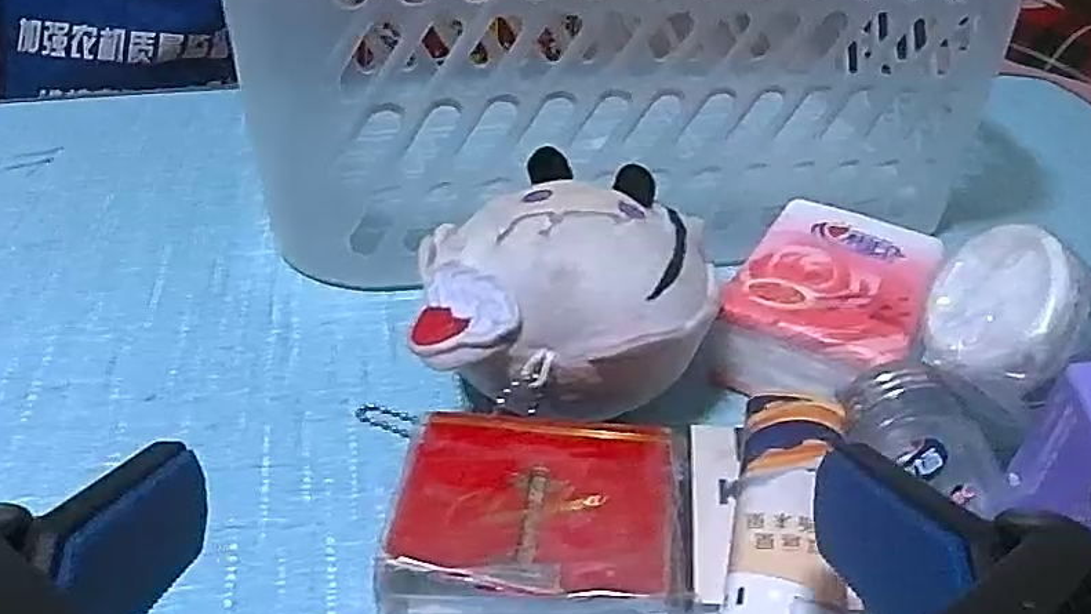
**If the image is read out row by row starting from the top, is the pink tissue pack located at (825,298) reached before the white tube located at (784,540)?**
Yes

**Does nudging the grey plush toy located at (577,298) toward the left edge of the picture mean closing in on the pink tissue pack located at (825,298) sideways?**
No

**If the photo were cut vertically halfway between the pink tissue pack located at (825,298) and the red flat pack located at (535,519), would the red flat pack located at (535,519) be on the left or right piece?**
Left

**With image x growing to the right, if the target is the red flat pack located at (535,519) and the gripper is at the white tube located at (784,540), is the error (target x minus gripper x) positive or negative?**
Negative

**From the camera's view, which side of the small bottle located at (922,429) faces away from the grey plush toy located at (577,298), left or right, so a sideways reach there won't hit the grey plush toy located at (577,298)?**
Right

